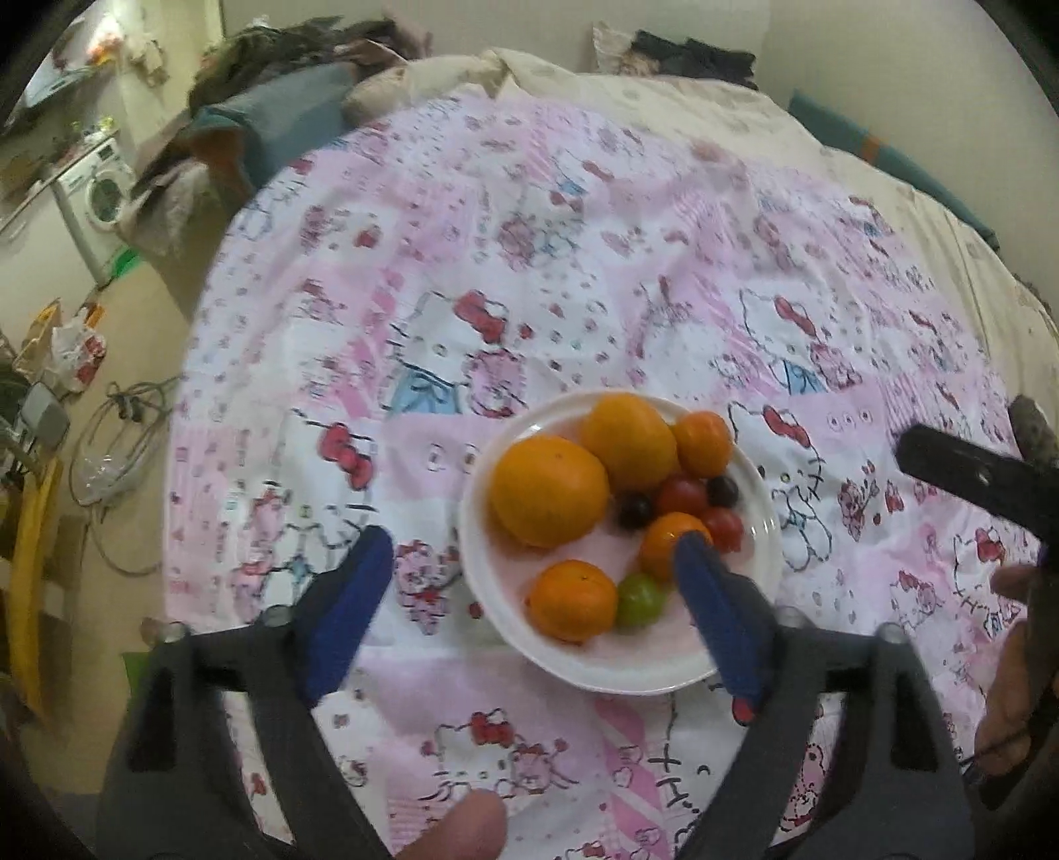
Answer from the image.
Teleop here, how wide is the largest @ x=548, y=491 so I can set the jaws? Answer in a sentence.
Edge to edge, the largest @ x=548, y=491 spans 6.2cm.
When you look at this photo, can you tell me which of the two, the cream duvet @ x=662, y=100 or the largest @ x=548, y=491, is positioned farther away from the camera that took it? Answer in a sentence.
Between the cream duvet @ x=662, y=100 and the largest @ x=548, y=491, the greater distance from the camera belongs to the cream duvet.
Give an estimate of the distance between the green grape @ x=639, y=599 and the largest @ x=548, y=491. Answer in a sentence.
The straight-line distance between the green grape @ x=639, y=599 and the largest @ x=548, y=491 is 7.7cm.
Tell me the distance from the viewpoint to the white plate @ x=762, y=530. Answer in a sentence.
The camera's distance to the white plate @ x=762, y=530 comes out to 22.6cm.
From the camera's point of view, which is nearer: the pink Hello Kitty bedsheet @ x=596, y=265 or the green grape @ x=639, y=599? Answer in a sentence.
Depth-wise, of the pink Hello Kitty bedsheet @ x=596, y=265 and the green grape @ x=639, y=599, the nearer is the green grape.
